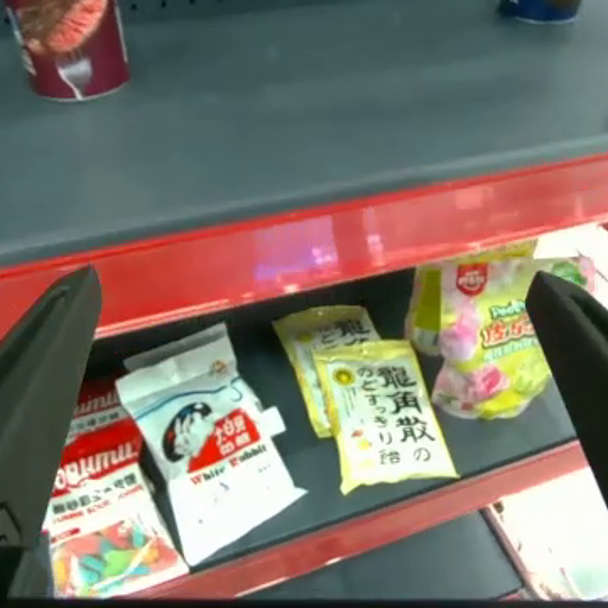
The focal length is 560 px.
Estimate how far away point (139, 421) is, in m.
0.594
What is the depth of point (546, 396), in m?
0.685
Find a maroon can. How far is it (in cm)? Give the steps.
Position in the image: (68, 31)
Edge pixels: (22, 50), (125, 50)
Size in the image = 125 - 22 = 103 px
Physical size ≈ 6.1 cm
Depth = focal length * physical size / size in the image = 560 * 6.1 / 103 = 33.2 cm
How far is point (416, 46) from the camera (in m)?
0.415
